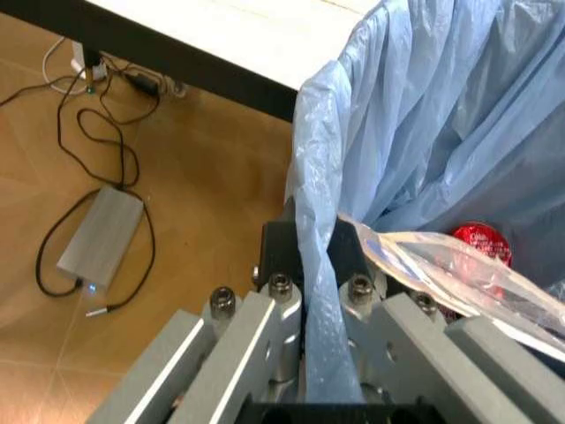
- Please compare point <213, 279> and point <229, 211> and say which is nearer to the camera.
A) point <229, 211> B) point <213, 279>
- B
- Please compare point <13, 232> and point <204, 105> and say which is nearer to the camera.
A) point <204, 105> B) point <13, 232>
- B
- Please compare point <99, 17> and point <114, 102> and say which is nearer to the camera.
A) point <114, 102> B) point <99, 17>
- B
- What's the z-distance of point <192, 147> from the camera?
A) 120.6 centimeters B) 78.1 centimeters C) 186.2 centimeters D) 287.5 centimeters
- A
